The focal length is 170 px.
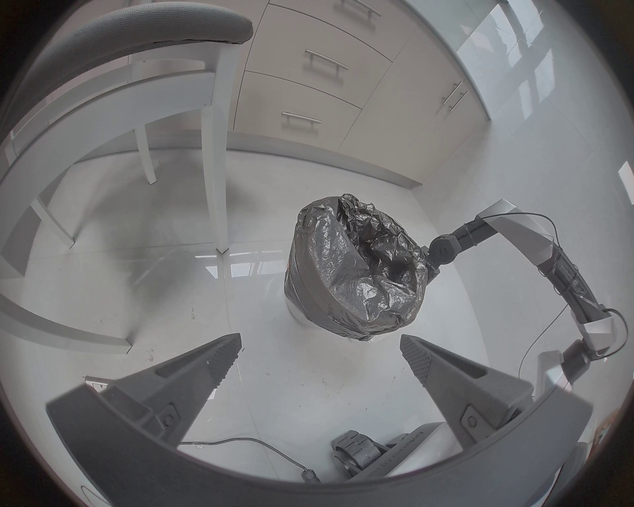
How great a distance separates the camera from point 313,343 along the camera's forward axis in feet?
1.308

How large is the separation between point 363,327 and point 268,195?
52.8cm

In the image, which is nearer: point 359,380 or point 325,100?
point 359,380

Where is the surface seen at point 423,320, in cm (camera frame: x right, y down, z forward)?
(43.8, 27.0, 60.2)

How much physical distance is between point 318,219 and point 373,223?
138 mm

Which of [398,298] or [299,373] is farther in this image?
[299,373]

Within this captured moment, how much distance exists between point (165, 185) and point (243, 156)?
331 mm

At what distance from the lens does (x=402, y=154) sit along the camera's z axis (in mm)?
805

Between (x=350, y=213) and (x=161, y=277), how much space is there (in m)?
0.447

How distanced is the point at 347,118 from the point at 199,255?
719 millimetres

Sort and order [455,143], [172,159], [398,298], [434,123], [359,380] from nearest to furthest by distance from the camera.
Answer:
[398,298], [359,380], [172,159], [434,123], [455,143]

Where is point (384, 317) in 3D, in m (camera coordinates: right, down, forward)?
(0.085, 0.080, 0.199)

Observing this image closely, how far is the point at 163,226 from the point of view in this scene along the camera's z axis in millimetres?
369

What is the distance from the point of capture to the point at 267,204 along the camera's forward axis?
1.816 ft

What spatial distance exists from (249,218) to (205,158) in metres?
0.307

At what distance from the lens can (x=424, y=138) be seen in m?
0.708

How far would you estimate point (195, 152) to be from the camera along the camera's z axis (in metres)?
0.533

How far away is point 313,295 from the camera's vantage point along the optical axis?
0.719ft

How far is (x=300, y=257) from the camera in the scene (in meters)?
0.233

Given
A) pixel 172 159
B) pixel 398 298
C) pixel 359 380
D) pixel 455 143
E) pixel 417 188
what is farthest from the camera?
pixel 417 188

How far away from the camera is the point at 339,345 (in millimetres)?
422

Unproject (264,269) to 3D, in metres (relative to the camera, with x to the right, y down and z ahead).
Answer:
(-0.138, 0.040, 0.444)
